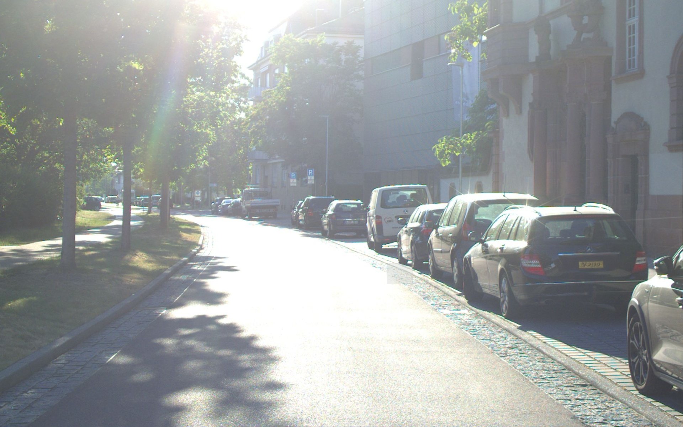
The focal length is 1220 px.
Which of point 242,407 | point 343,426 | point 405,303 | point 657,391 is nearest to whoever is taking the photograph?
point 343,426

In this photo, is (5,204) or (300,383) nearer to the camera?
(300,383)

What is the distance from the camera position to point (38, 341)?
12.0 m

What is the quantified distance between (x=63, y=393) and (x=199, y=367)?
5.38 feet

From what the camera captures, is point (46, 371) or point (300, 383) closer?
point (300, 383)

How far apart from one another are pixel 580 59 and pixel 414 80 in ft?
154

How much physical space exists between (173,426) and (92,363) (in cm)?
362

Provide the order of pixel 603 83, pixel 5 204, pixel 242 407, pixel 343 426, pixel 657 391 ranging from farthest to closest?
1. pixel 5 204
2. pixel 603 83
3. pixel 657 391
4. pixel 242 407
5. pixel 343 426

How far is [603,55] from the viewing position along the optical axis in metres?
30.8

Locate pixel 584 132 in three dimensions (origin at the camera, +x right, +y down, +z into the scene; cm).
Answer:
(636, -198, 3153)

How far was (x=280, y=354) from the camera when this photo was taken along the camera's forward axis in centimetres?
1179

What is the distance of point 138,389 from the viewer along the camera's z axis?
9.67m

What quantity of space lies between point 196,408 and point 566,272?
7.17m

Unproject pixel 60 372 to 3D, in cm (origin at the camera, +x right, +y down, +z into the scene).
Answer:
(-246, 143, 1073)

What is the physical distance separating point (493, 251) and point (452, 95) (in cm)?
5523

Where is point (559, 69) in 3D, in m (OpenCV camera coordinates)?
(6.17, -3.87, 34.12)

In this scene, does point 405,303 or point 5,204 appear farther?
point 5,204

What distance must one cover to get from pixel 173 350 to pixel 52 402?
10.7 ft

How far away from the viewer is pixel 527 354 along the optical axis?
12483 millimetres

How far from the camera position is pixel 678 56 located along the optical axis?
27455mm

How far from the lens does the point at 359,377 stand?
1051cm

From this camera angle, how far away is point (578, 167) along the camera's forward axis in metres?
31.6

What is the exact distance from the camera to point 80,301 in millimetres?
15853
